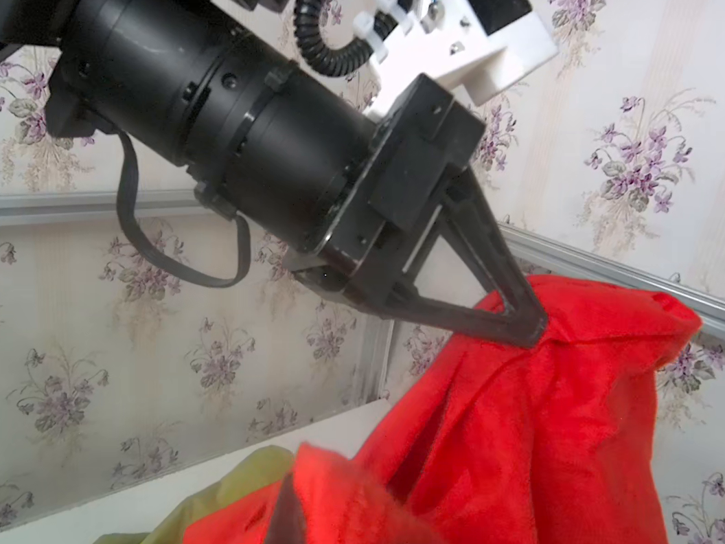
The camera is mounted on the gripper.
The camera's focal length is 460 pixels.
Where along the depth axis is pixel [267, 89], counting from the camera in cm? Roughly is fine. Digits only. 15
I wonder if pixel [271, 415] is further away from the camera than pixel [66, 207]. Yes.
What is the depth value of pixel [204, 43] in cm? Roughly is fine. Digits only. 15
